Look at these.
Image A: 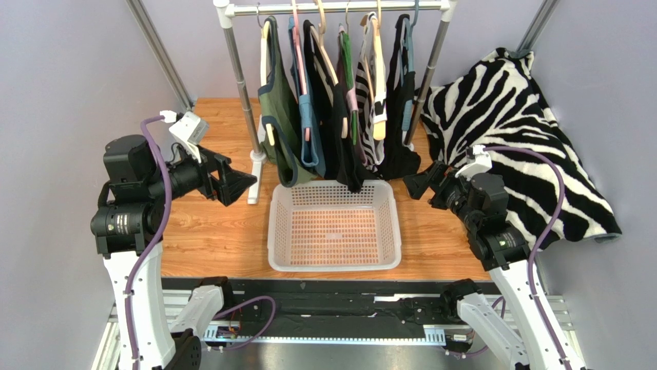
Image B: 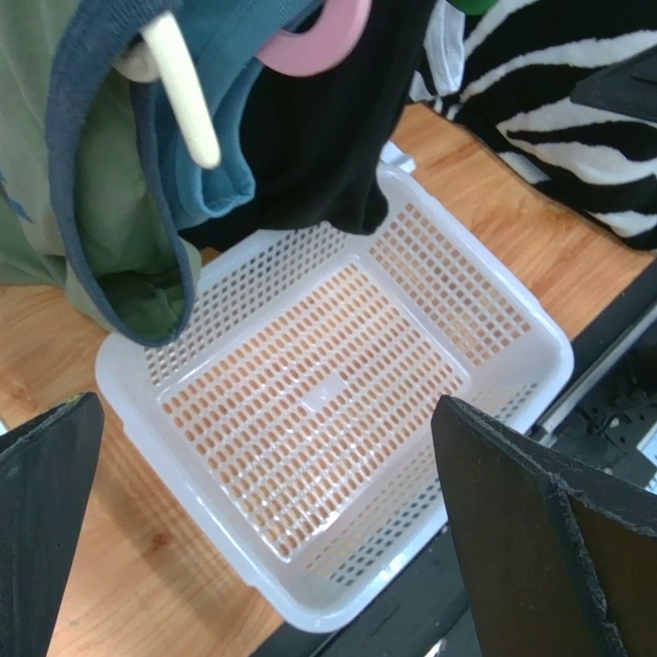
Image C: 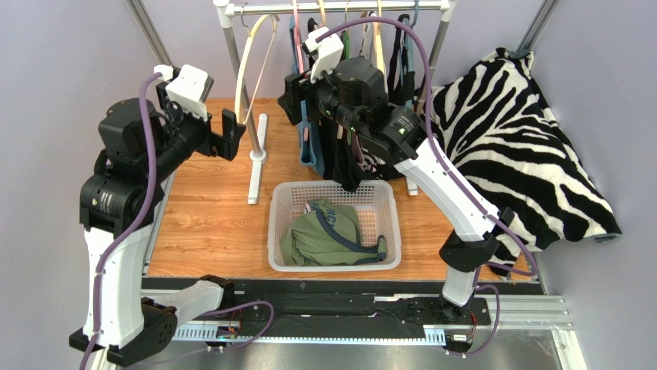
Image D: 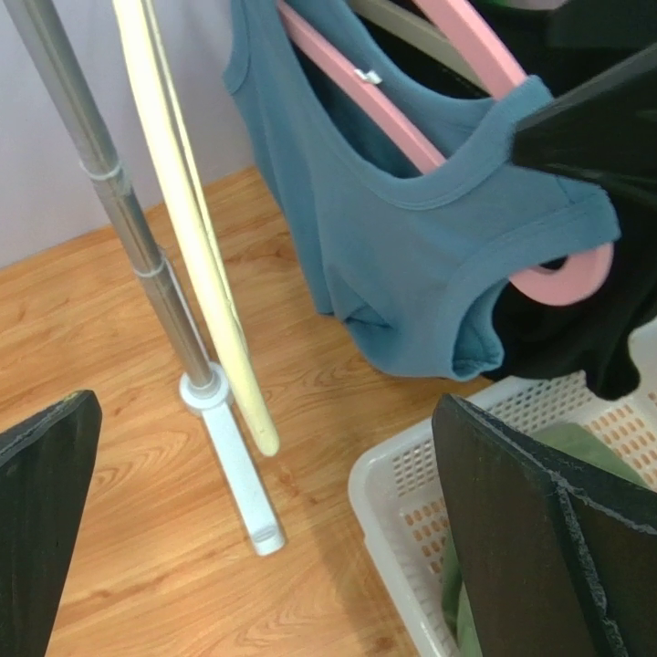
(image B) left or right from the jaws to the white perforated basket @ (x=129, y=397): Left
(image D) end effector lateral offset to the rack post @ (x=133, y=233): 9.2 centimetres to the left
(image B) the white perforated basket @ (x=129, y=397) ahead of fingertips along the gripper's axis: 15.9 centimetres
